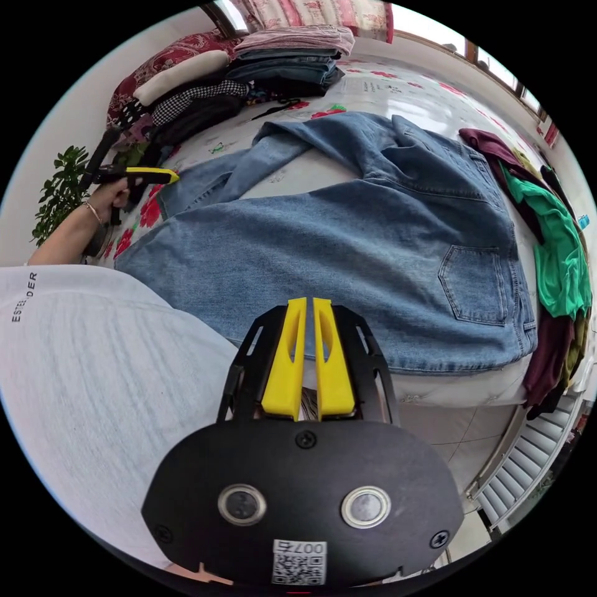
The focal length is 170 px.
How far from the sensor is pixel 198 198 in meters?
0.415

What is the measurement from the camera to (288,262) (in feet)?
1.084

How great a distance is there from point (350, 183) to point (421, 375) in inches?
15.54

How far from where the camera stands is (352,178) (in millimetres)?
341

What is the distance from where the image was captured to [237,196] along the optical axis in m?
0.394

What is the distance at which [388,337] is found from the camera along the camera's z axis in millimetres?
269

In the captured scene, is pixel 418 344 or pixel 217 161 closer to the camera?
pixel 418 344

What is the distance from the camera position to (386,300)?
27.5cm

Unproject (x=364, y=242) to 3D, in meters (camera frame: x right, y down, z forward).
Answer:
(0.122, -0.118, 0.304)

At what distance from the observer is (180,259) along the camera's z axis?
1.309 feet

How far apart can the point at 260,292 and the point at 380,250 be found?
24.2 cm

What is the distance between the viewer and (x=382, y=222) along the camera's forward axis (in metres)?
0.304

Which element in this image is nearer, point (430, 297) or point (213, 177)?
point (430, 297)

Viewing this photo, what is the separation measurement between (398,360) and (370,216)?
0.277 metres

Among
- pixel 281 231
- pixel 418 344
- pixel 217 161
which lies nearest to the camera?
pixel 418 344

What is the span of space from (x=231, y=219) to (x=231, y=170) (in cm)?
23.4

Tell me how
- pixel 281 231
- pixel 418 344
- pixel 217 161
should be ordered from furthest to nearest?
1. pixel 217 161
2. pixel 281 231
3. pixel 418 344

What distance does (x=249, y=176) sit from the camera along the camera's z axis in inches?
15.01

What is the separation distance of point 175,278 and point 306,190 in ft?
1.327

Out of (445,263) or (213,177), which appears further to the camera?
(213,177)

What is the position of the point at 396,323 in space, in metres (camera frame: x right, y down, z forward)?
(0.162, 0.030, 0.266)

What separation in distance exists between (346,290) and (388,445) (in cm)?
27.2

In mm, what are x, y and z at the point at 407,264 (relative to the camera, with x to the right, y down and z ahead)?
(194, -74, 276)
